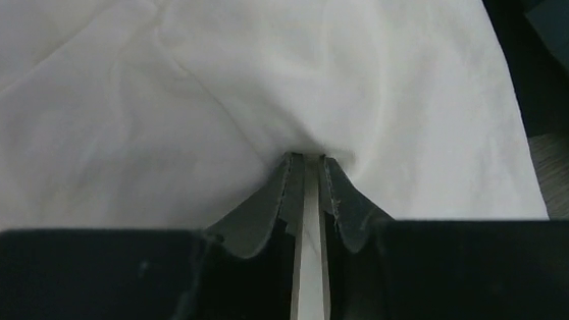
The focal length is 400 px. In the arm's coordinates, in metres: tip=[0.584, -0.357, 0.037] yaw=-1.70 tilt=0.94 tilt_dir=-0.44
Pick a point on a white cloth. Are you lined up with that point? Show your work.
White cloth: pixel (313, 20)
Spot straight below the gripper: (309, 161)
Offset right in the picture ≈ -0.004 m
Offset up in the picture ≈ 0.048 m
Picture right, in the arm's axes = (cos(yaw), sin(yaw)) = (cos(-1.70), sin(-1.70)) = (-0.129, -0.992)
Picture up, in the arm's axes = (-sin(yaw), cos(yaw)) = (0.992, -0.129)
Move = offset right · picture right + offset up · picture up = -0.004 · (-0.129, -0.992) + 0.048 · (0.992, -0.129) = (0.048, -0.002) m
Target = tip + move = (0.584, -0.357) + (0.048, -0.002) = (0.632, -0.359) m
Length of the move = √(0.048² + (-0.002)²) = 0.048 m
Lined up (within 0.02 m)? 0.048 ≥ 0.02, so no
